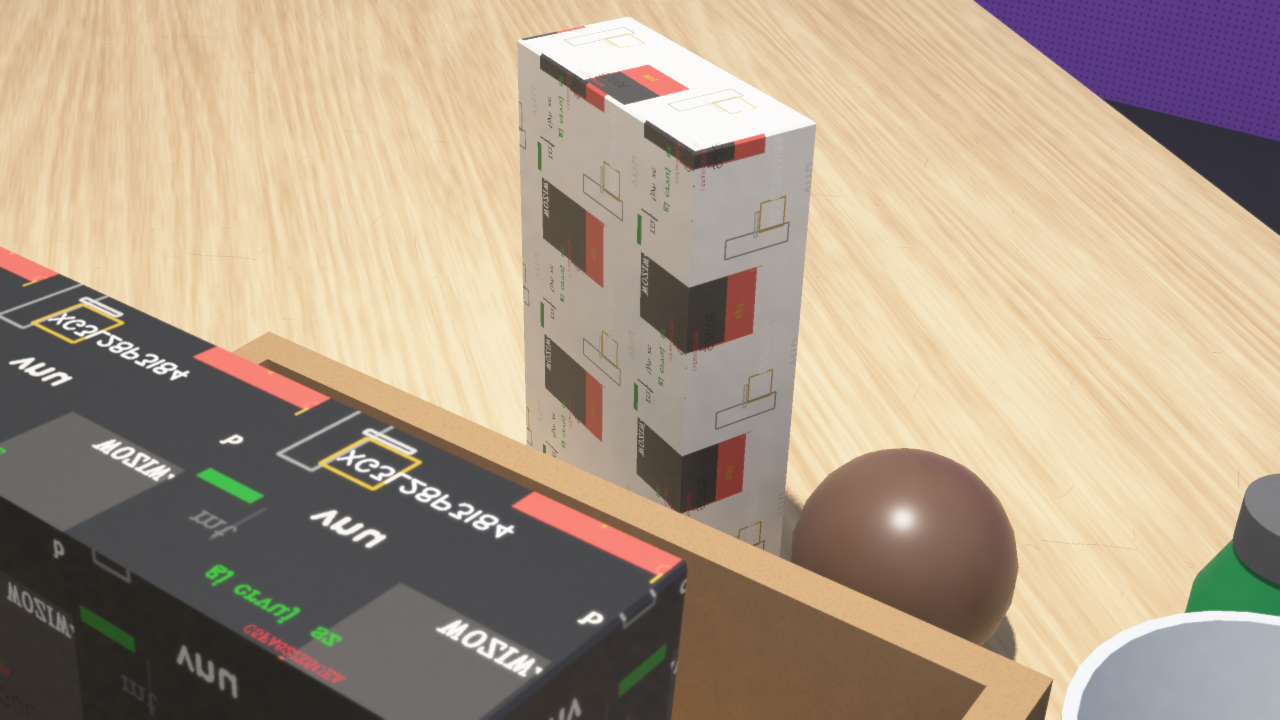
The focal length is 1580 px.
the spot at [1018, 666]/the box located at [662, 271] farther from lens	the box located at [662, 271]
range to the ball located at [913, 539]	43.7cm
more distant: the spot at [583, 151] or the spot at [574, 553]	the spot at [583, 151]
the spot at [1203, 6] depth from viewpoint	289.5cm
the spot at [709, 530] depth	41.2cm
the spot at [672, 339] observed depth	43.9cm
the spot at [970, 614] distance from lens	44.1cm
